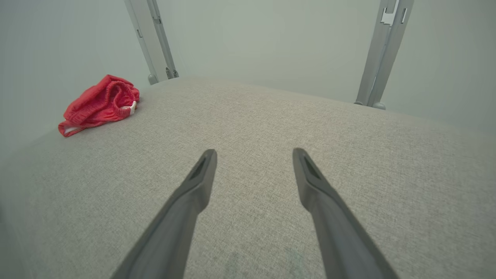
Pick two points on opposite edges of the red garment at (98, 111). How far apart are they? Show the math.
Actual size: about 7.4 cm
Edges: (84, 91), (107, 123)
Size in pixels = sqrt((107 - 84)^2 + (123 - 91)^2) = 39 px
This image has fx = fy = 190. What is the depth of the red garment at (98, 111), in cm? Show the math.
Distance from the camera = focal length * actual size / size in pixels = 190 * 7.4 / 39 = 36.1 cm
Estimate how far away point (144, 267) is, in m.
0.052
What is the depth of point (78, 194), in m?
0.242
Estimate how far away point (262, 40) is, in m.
0.714
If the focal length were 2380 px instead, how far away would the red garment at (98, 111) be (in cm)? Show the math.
Distance from the camera = focal length * actual size / size in pixels = 2380 * 7.4 / 39 = 451.6 cm
